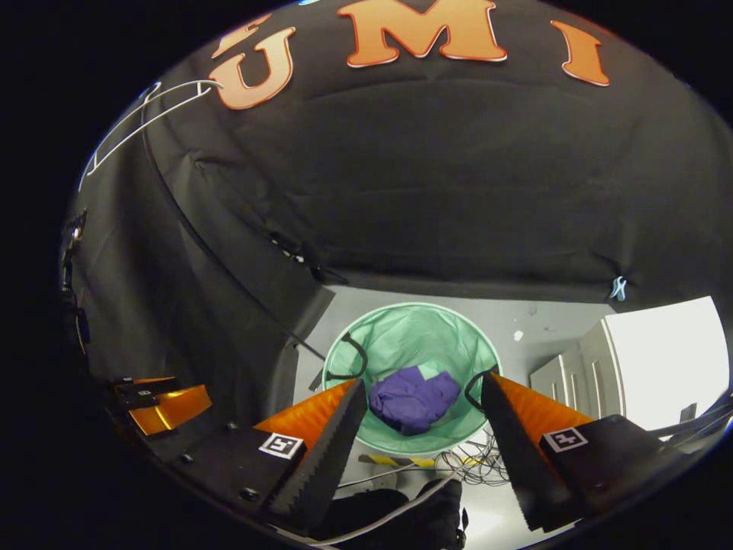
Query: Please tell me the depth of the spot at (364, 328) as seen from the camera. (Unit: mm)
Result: 544 mm
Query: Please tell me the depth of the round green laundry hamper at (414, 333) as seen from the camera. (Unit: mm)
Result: 603 mm
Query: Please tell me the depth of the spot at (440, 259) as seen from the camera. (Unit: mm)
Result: 860 mm
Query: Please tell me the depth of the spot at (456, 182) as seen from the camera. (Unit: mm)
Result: 585 mm
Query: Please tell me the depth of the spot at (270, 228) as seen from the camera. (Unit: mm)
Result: 887 mm
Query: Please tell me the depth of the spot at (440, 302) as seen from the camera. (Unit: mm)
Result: 988 mm
